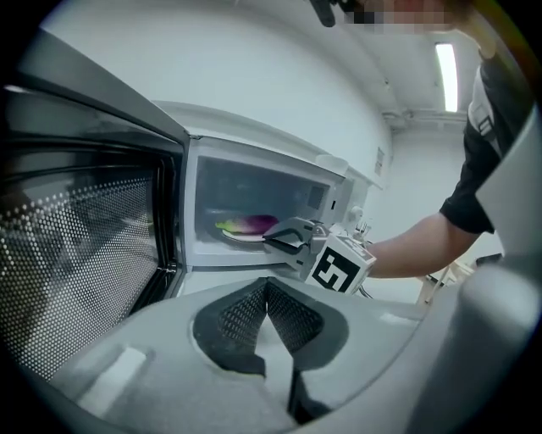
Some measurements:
Prompt: Which of the two, the eggplant @ (251, 224) or point (202, 254), is further from the camera?
Response: the eggplant @ (251, 224)

Prompt: what is distance of point (330, 122) to the camera
Give it in m.
Response: roughly 1.32m

Prompt: Say the depth of point (352, 153). Give it in m.
Response: roughly 1.64m

Prompt: Which is more close to camera, point (329, 285) or point (369, 114)?
Response: point (329, 285)

Prompt: What's the z-distance of point (268, 136) from the camera? Give it in m.
Response: roughly 1.21m

Prompt: how far point (330, 122) from the eggplant @ (251, 224)
Give it in m.
Response: roughly 1.77m

